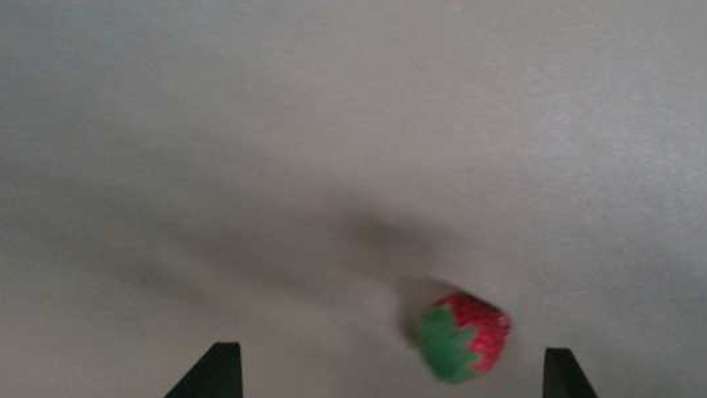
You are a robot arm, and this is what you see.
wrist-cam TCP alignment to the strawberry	25mm to the right / 3mm up
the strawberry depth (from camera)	193mm
